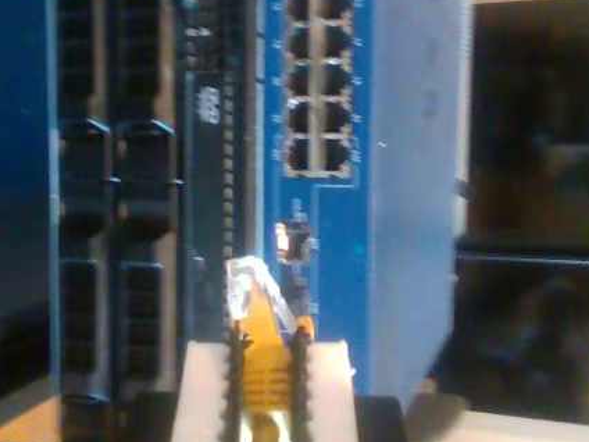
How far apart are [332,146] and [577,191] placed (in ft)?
7.764

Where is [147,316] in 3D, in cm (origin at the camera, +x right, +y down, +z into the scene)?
(-5.8, 3.7, 33.5)

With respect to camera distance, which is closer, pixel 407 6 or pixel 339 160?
pixel 339 160

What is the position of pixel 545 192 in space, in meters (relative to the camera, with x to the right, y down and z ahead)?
(0.752, -0.086, 2.565)

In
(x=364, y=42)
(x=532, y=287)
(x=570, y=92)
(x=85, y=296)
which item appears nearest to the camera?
(x=364, y=42)

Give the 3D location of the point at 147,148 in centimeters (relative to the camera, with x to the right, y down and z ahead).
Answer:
(-5.7, -2.8, 32.8)

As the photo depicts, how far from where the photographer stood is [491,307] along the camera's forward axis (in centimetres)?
319.4

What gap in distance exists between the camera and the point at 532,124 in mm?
2519

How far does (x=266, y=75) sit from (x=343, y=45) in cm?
3.2

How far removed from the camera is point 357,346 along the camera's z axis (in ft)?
1.075

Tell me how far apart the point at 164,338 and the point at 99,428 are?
0.051m

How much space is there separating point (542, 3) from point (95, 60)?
2290 millimetres

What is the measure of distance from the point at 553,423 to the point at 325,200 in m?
3.249

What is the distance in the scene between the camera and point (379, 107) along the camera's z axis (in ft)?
1.044

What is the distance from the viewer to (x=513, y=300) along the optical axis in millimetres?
3160

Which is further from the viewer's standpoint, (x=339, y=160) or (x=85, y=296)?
(x=85, y=296)

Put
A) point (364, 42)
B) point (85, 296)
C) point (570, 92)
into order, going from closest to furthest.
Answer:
point (364, 42), point (85, 296), point (570, 92)

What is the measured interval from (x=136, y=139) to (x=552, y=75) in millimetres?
2311

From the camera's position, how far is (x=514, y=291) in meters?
3.153

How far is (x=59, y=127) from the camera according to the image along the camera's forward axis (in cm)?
33.7

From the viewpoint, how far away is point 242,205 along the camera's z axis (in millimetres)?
322

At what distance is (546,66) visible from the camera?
2455 millimetres

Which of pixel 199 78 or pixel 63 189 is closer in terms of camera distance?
pixel 199 78
